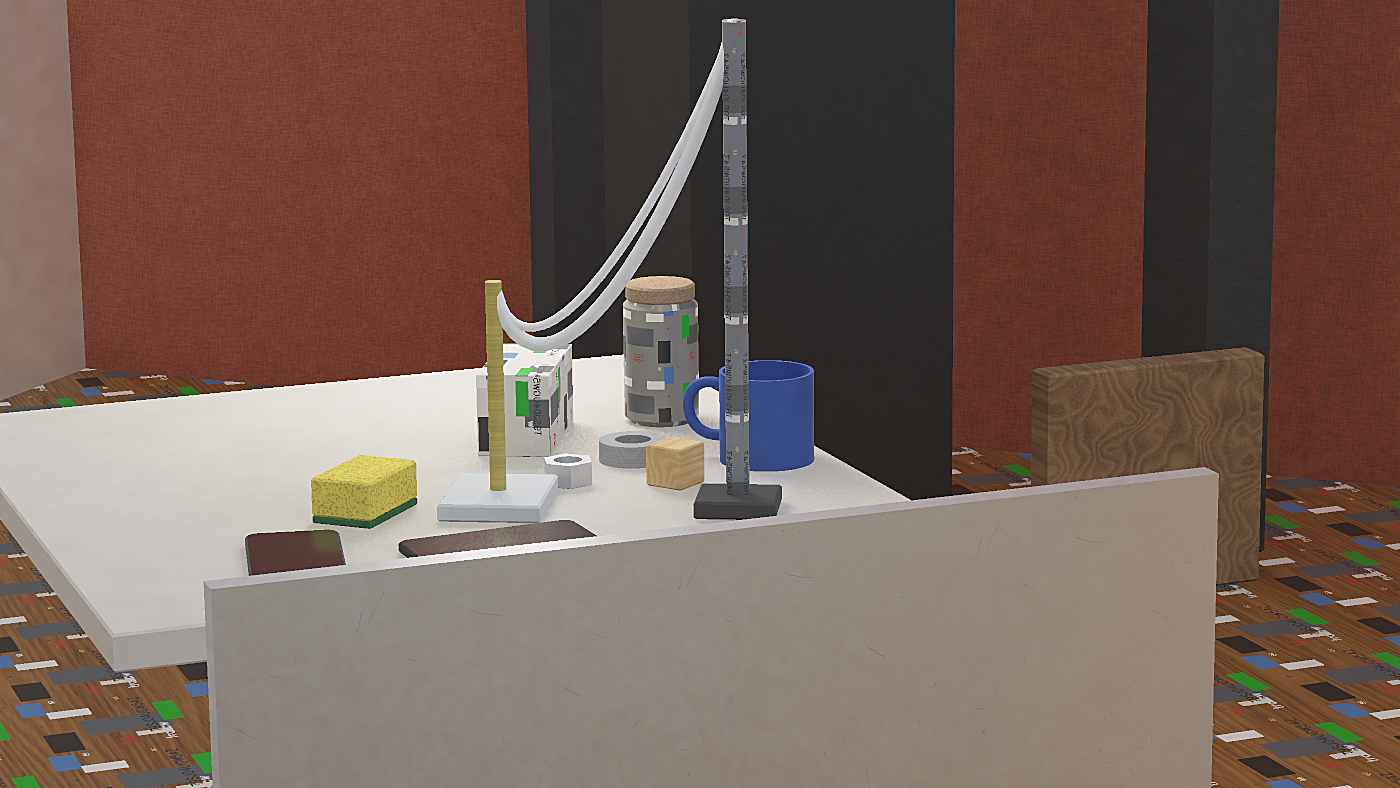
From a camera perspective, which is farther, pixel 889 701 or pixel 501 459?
pixel 501 459

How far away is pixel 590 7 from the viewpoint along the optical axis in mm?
5647

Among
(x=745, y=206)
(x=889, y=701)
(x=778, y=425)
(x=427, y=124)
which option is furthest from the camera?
(x=427, y=124)

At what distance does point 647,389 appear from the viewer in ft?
10.34

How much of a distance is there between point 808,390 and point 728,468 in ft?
0.57

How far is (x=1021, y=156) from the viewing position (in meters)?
5.54

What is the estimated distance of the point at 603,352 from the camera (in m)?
5.78

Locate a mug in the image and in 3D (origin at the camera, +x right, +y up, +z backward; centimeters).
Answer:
(768, 414), at (5.9, -1.8, -299.0)

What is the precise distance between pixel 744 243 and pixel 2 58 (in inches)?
136.10

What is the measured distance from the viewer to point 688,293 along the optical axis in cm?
314.6

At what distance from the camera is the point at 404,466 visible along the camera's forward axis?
2.88 m

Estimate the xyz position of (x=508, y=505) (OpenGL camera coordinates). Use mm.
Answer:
(-157, -92, -2844)

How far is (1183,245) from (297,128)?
1.78 meters

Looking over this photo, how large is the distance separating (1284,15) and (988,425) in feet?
2.74

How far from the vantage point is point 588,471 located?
295.9 centimetres

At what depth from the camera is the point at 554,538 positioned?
2.77 metres

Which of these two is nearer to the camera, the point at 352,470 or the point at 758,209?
the point at 352,470

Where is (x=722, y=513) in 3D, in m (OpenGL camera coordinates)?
(0.019, -0.098, -2.847)
